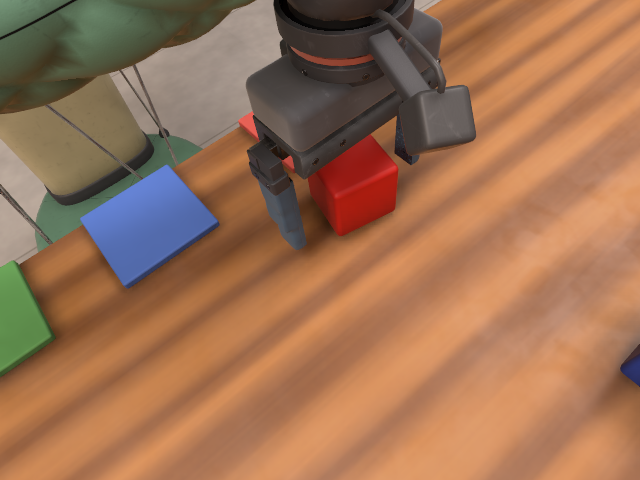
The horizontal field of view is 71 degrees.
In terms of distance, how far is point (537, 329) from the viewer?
0.306 m

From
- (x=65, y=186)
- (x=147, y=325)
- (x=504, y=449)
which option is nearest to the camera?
(x=504, y=449)

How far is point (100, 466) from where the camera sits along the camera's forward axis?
286 mm

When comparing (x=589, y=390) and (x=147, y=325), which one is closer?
(x=589, y=390)

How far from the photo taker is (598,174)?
14.60 inches

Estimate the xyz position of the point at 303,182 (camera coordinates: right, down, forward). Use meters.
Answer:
(-0.015, -0.051, 0.397)

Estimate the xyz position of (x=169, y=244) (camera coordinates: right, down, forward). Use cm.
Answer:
(-12.3, 0.4, 36.5)

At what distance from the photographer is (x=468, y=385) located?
0.291 metres

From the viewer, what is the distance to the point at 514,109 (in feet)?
1.378

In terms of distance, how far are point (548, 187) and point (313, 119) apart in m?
0.239

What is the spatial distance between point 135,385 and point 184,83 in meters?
1.644

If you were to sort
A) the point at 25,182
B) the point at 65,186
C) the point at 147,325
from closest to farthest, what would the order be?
1. the point at 147,325
2. the point at 65,186
3. the point at 25,182

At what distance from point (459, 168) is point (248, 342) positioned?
0.756 feet

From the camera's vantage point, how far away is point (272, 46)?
181.3 cm

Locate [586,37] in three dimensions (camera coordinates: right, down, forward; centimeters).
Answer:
(27.8, -21.2, 46.5)

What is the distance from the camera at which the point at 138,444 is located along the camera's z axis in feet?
0.955

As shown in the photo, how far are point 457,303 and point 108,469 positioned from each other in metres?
0.258

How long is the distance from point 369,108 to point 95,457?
0.280m

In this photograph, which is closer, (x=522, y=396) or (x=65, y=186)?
(x=522, y=396)

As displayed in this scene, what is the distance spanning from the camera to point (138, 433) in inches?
11.61

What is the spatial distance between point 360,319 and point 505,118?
241 millimetres

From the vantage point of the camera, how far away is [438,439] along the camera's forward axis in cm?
27.6

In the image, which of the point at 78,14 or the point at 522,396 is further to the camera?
the point at 522,396
